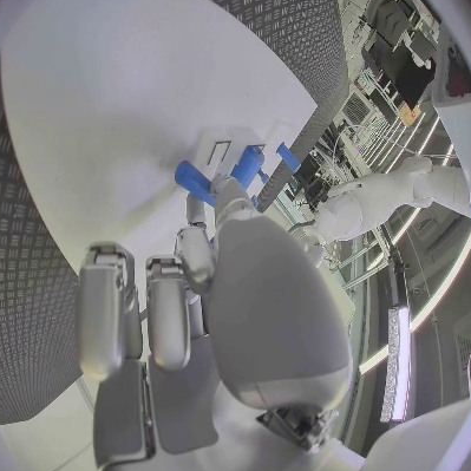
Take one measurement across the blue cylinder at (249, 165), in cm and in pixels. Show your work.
True size ≈ 2.0 cm
Edge pixels: (240, 160), (258, 171)
Size in pixels = sqrt((258 - 240)^2 + (171 - 160)^2) = 21 px
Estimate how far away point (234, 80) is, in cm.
8.9
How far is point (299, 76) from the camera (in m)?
0.138
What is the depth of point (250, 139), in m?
0.136
